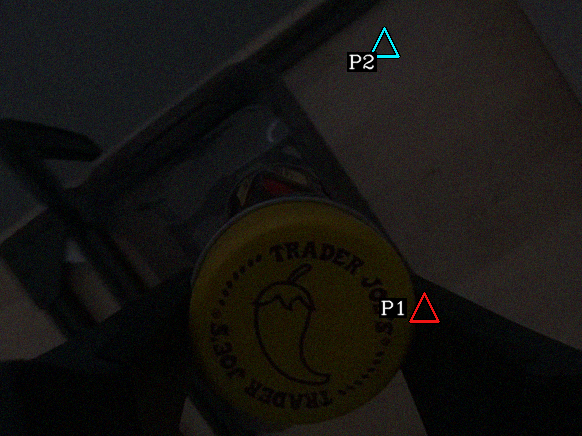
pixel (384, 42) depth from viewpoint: 29cm
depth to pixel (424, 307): 8cm
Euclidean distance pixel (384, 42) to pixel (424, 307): 25cm
